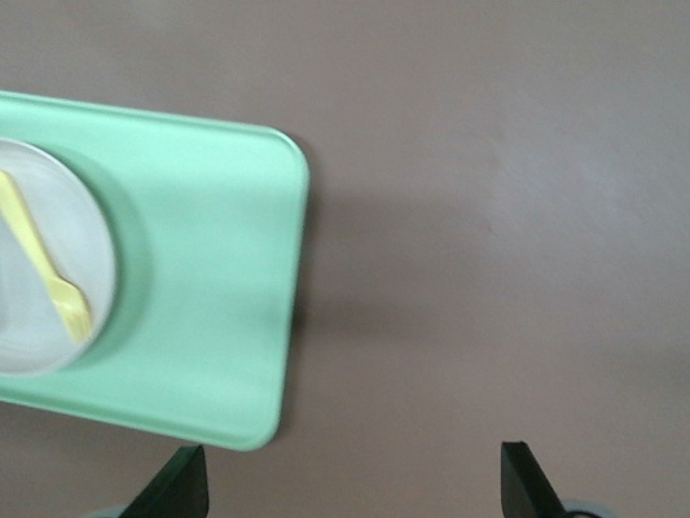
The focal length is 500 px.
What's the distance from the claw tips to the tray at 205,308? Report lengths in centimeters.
~29.2 centimeters
